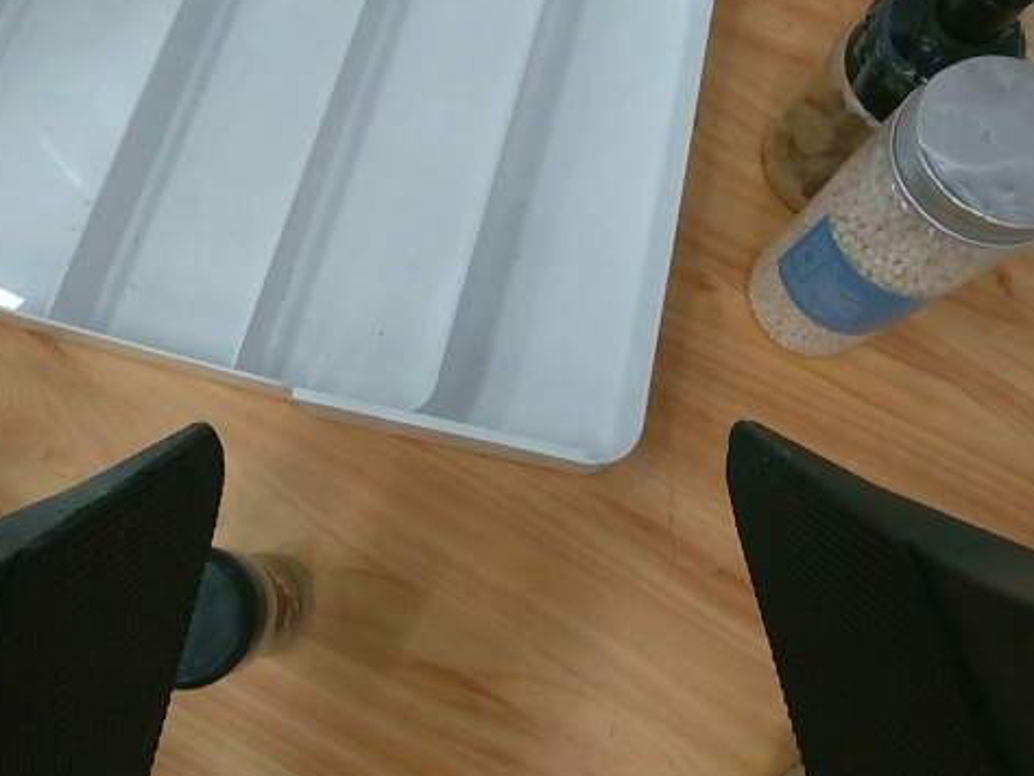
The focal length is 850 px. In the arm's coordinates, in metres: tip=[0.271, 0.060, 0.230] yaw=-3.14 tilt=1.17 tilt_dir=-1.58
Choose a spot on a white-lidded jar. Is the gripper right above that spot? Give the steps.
White-lidded jar: at (987, 160)
Spot straight below the gripper: (460, 533)
Offset right in the image: about 0.149 m
Offset up in the image: about 0.095 m
Image right, in the arm's axes = (cos(yaw), sin(yaw)) = (cos(-3.14), sin(-3.14)) = (-1.000, -0.002)
Image up, in the arm's axes = (-sin(yaw), cos(yaw)) = (0.002, -1.000)
Move = offset right * image right + offset up * image up = 0.149 * (-1.000, -0.002) + 0.095 * (0.002, -1.000) = (-0.149, -0.095) m
New position = tip + move = (0.271, 0.060) + (-0.149, -0.095) = (0.122, -0.035) m
Length of the move = sqrt((-0.149)^2 + (-0.095)^2) = 0.177 m
Lined up (within 0.02 m)? 0.177 >= 0.02, so no
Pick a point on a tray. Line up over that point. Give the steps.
Tray: at (308, 116)
Spot straight below the gripper: (460, 533)
Offset right in the image: about -0.075 m
Offset up in the image: about 0.192 m
Image right, in the arm's axes = (cos(yaw), sin(yaw)) = (cos(-3.14), sin(-3.14)) = (-1.000, -0.002)
Image up, in the arm's axes = (-sin(yaw), cos(yaw)) = (0.002, -1.000)
Move = offset right * image right + offset up * image up = -0.075 * (-1.000, -0.002) + 0.192 * (0.002, -1.000) = (0.075, -0.192) m
New position = tip + move = (0.271, 0.060) + (0.075, -0.192) = (0.346, -0.132) m
Length of the move = sqrt(0.075^2 + (-0.192)^2) = 0.206 m
Already lined up (within 0.02 m)? 0.206 >= 0.02, so no
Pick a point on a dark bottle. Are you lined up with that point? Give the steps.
Dark bottle: at (939, 20)
Spot straight below the gripper: (460, 533)
Offset right in the image: about 0.162 m
Offset up in the image: about 0.164 m
Image right, in the arm's axes = (cos(yaw), sin(yaw)) = (cos(-3.14), sin(-3.14)) = (-1.000, -0.002)
Image up, in the arm's axes = (-sin(yaw), cos(yaw)) = (0.002, -1.000)
Move = offset right * image right + offset up * image up = 0.162 * (-1.000, -0.002) + 0.164 * (0.002, -1.000) = (-0.162, -0.164) m
New position = tip + move = (0.271, 0.060) + (-0.162, -0.164) = (0.109, -0.104) m
Length of the move = sqrt((-0.162)^2 + (-0.164)^2) = 0.231 m
Lined up (within 0.02 m)? 0.231 >= 0.02, so no
